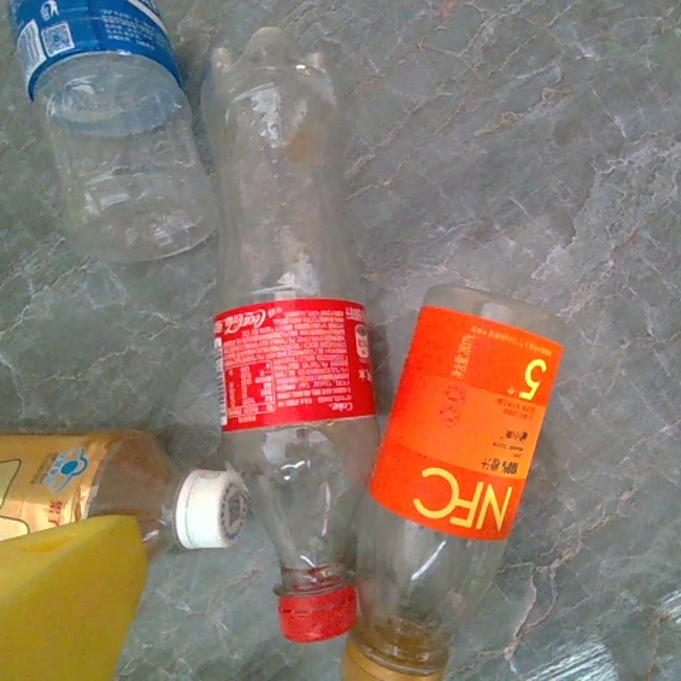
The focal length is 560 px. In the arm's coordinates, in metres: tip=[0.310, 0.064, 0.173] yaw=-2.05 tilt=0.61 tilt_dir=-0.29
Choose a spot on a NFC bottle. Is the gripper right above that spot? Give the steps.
NFC bottle: at (473, 396)
Where the gripper would land: (456, 478)
Gap right in the picture ~ 0.007 m
Gap up in the picture ~ 0.028 m
Picture right, in the arm's axes = (cos(yaw), sin(yaw)) = (cos(-2.05), sin(-2.05)) = (-0.461, -0.887)
Picture up, in the arm's axes = (-sin(yaw), cos(yaw)) = (0.887, -0.461)
Move = gap right * picture right + gap up * picture up = 0.007 * (-0.461, -0.887) + 0.028 * (0.887, -0.461) = (0.022, -0.019) m
Target = tip + move = (0.310, 0.064) + (0.022, -0.019) = (0.332, 0.045) m
Distance to move = sqrt(0.022**2 + (-0.019)**2) = 0.029 m
Lined up (within 0.02 m)? 0.029 >= 0.02, so no
